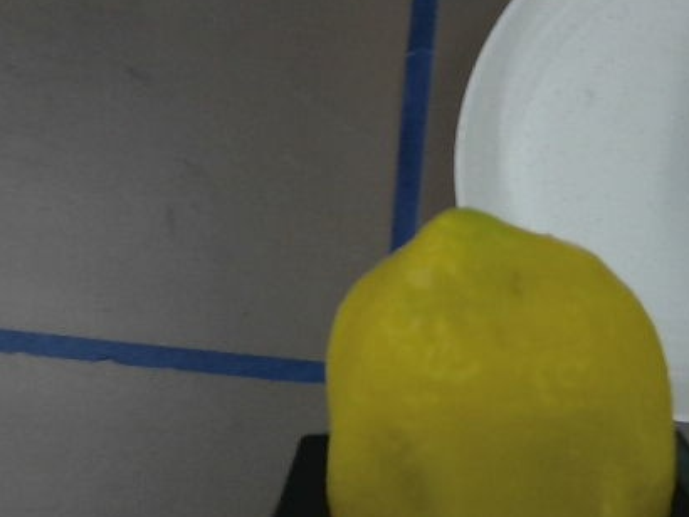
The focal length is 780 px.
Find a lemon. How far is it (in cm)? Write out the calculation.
Pixel: (501, 455)
Endpoints: (328, 401), (669, 401)
Span in pixels = 669 - 328 = 341 px
Physical span: about 5.8 cm
Distance from the camera = focal length * physical span / span in pixels = 780 * 5.8 / 341 = 13.3 cm
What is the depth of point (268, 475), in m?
0.331
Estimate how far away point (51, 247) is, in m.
0.314
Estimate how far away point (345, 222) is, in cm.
31.4
